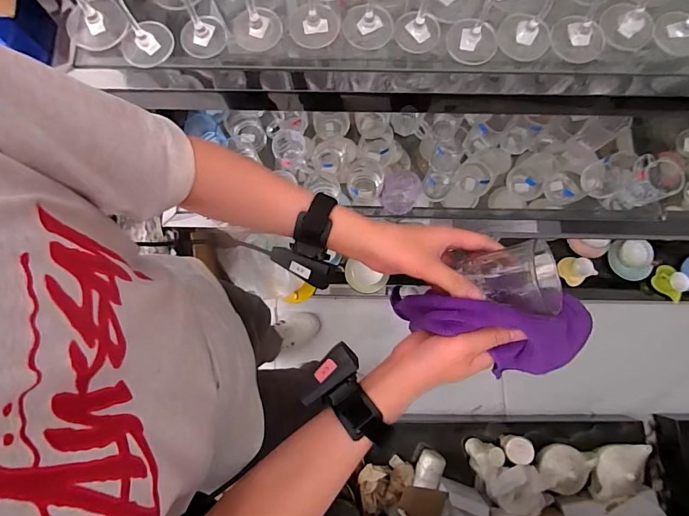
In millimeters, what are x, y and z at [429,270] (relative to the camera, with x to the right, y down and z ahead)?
(80, 12, 362)

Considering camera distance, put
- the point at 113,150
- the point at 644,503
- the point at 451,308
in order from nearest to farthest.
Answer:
the point at 113,150 → the point at 451,308 → the point at 644,503

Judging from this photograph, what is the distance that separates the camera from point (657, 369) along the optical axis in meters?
1.296

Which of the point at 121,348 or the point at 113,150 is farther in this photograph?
the point at 113,150

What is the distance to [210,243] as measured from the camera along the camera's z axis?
4.096 ft

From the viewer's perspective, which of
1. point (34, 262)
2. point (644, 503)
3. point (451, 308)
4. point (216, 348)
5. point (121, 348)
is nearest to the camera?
point (34, 262)

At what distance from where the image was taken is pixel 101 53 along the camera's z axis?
1.730 ft

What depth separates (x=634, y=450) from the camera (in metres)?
1.100

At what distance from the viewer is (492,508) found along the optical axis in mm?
1087

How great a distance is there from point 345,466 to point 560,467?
1015 millimetres

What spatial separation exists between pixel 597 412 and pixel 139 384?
60.44 inches

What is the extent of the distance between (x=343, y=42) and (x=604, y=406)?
1.464 meters

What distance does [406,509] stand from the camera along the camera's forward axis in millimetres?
1053

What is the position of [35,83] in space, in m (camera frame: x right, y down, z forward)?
(-0.198, -0.112, 0.247)

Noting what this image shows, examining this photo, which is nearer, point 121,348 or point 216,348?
point 121,348

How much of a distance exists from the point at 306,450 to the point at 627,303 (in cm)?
144.9

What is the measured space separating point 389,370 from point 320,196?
0.614 ft

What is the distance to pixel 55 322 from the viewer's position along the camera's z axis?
0.220 meters

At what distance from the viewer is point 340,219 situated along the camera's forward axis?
38.3 centimetres

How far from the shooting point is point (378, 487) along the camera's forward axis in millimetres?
1110

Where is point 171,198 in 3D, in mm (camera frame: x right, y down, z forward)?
(-166, -57, 368)

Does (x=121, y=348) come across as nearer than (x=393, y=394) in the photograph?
Yes

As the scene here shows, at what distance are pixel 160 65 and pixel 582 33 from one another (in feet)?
1.865
